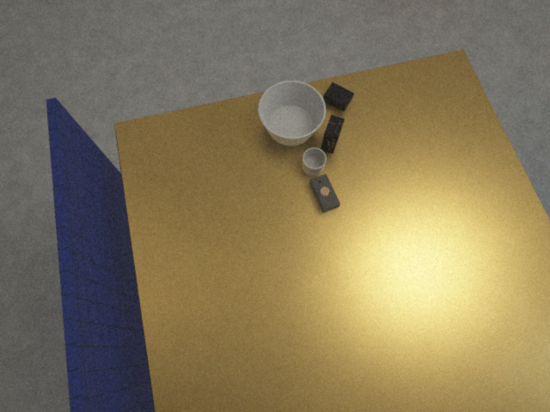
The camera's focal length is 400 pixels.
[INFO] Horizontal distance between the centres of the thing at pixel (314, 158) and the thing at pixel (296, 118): 4.7 in
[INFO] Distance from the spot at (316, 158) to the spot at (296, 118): 4.6 in
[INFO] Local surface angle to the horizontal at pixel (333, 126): 0 deg
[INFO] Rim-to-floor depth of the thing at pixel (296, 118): 2.6 in
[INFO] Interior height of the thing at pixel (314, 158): 1.4 in
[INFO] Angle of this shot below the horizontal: 70 deg
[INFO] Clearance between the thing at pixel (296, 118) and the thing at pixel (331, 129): 0.5 in
